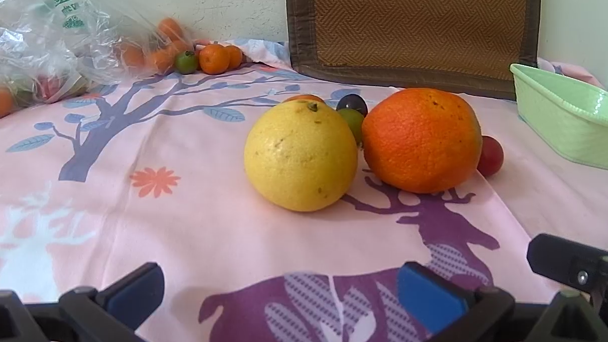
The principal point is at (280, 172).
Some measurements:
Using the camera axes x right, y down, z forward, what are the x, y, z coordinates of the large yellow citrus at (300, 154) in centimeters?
(0.7, -1.2, 18.6)
